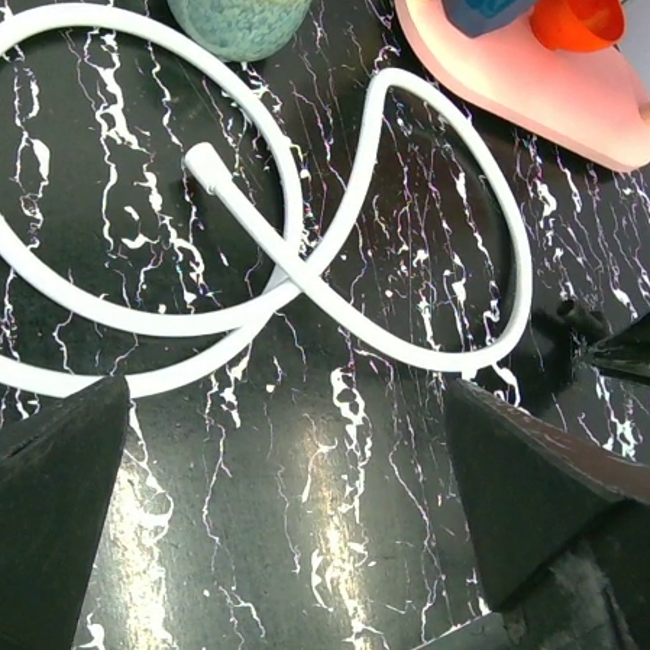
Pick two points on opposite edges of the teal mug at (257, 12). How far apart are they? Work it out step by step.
Real span ≈ 9.6 cm
Edge pixels: (172, 12), (306, 12)
Span in the image = 306 - 172 = 134 px
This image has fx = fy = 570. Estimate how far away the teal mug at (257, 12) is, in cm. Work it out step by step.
Distance from the camera = focal length * real span / span in the image = 570 * 9.6 / 134 = 40.8 cm
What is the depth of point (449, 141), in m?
0.547
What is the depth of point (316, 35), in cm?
49.8
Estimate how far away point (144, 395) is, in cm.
34.6
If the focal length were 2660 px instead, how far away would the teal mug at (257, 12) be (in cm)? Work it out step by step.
Distance from the camera = focal length * real span / span in the image = 2660 * 9.6 / 134 = 190.6 cm
